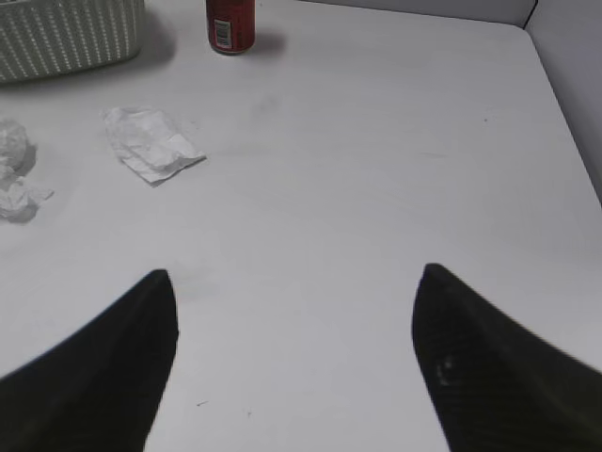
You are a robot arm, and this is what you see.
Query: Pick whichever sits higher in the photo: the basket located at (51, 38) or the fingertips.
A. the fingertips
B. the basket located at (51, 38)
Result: B
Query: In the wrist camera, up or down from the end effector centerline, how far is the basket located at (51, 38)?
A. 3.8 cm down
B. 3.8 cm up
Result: B
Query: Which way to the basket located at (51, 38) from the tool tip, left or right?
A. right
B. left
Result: B
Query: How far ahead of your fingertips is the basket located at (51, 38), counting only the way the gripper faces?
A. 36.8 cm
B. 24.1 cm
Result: A
